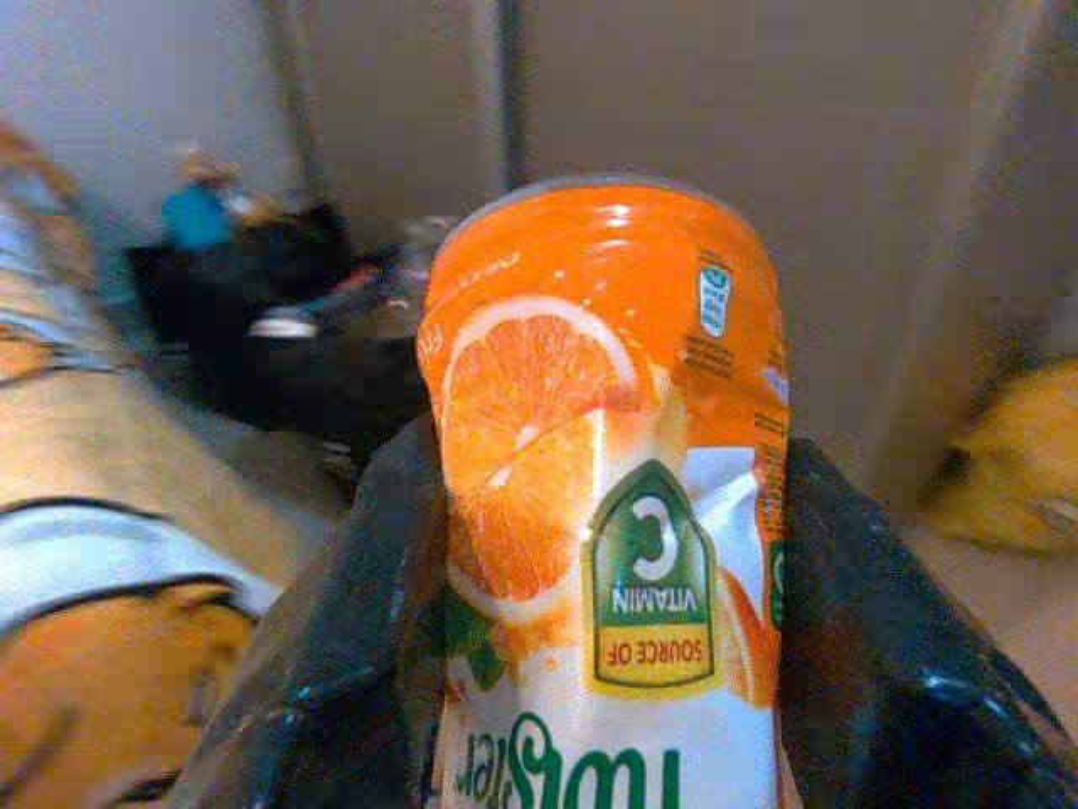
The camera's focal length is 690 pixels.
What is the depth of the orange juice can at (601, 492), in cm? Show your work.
Actual span ≈ 3.7 cm
Edges: (450, 492), (780, 492)
Span in the image = 780 - 450 = 330 px
Distance = focal length × actual span / span in the image = 690 × 3.7 / 330 = 7.7 cm
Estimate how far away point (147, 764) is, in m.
0.305
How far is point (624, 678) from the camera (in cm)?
6.6
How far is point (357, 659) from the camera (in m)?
0.058
